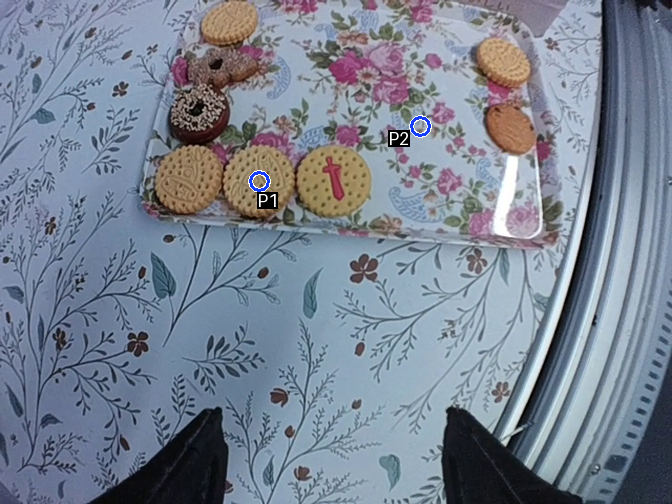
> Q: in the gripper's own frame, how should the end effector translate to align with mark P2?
Correction is 0.061 m to the right and 0.062 m up.
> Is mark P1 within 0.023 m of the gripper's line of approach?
No
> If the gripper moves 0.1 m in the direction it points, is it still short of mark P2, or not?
Yes
